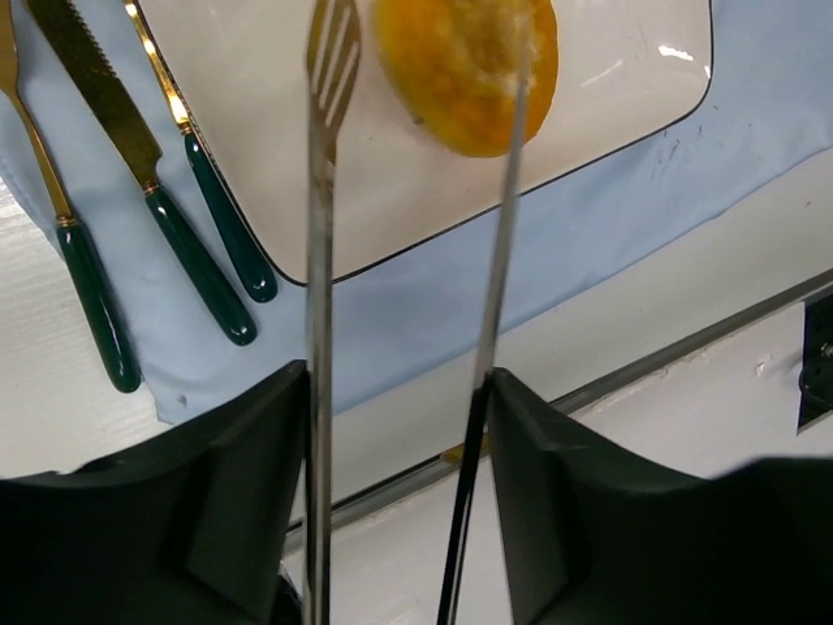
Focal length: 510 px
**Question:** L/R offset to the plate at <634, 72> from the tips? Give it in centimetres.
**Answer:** right: 12

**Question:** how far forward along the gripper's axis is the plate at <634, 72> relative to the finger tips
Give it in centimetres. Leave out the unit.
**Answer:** 18

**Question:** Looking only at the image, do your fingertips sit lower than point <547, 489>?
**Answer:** no

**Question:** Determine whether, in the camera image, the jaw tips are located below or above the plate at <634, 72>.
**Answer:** below

